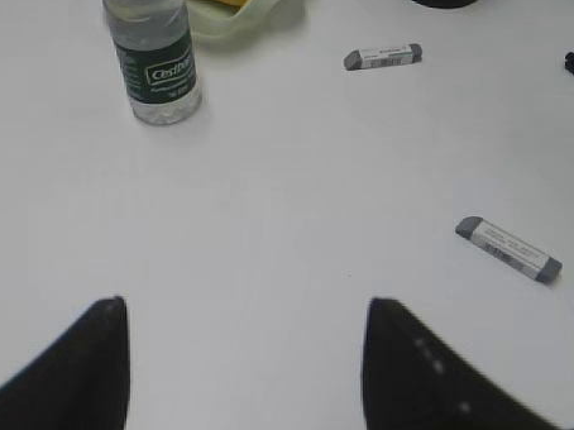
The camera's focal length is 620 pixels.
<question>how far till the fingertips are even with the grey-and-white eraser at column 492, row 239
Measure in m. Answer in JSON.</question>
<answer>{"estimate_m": 0.264}</answer>
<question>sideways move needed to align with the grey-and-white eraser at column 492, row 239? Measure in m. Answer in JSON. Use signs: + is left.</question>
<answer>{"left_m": -0.166}</answer>
